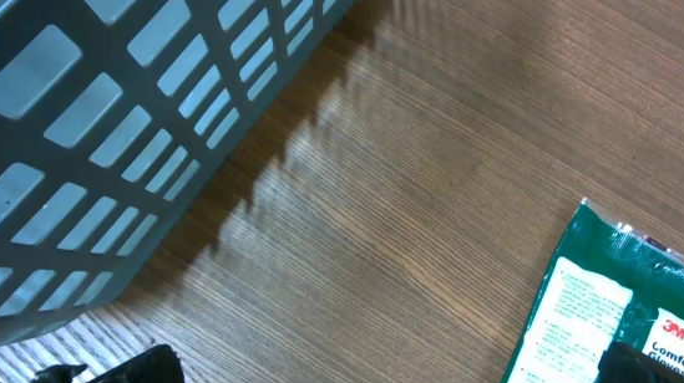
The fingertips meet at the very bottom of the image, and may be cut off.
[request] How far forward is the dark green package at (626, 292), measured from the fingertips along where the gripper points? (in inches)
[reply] 5.9 inches
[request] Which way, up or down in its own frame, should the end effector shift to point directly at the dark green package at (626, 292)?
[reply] down
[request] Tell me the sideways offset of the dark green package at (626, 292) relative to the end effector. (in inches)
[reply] 6.1 inches to the right
